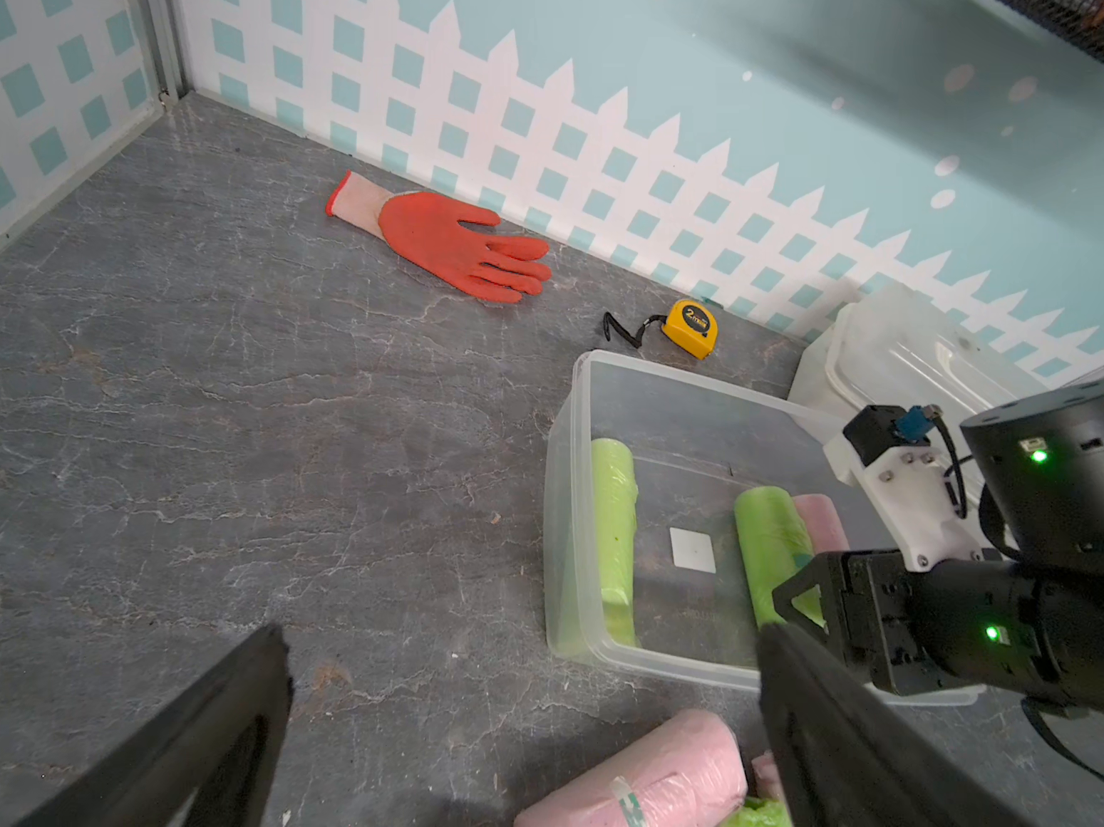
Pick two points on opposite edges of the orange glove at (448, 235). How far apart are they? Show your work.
True size ~ 22.5 cm
Edges: (345, 176), (541, 288)
Size in pixels = sqrt((541 - 345)**2 + (288 - 176)**2) = 226 px
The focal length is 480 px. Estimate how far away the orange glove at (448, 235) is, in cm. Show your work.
Depth = focal length * true size / size in pixels = 480 * 22.5 / 226 = 47.8 cm
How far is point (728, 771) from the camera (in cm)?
27.8
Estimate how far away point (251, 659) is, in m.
0.086
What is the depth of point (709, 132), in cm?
50.0
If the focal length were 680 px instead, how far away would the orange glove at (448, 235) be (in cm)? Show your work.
Depth = focal length * true size / size in pixels = 680 * 22.5 / 226 = 67.7 cm
